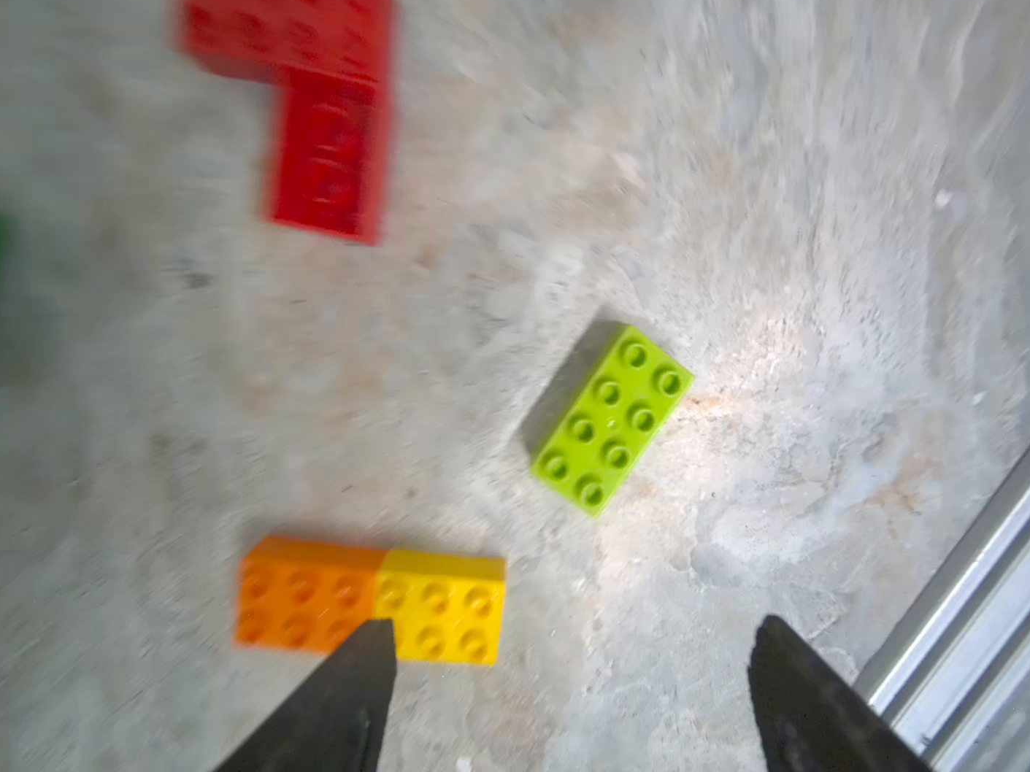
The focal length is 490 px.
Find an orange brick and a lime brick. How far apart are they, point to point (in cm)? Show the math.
Orange brick: at (304, 596), depth ≈ 17.6 cm
Lime brick: at (608, 419), depth ≈ 19.1 cm
Offset in the image plane ≈ 12.4 cm
Depth offset = 19.1 - 17.6 = 1.5 cm
Total distance = √(offset in the image plane² + depth offset²) = √(12.4² + 1.5²) = 12.5 cm
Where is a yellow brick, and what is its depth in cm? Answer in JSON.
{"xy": [440, 605], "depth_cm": 18.3}
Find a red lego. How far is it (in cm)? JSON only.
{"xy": [317, 49], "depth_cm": 15.4}
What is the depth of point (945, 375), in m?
0.208
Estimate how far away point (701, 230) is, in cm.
18.9
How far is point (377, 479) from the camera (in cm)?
19.0
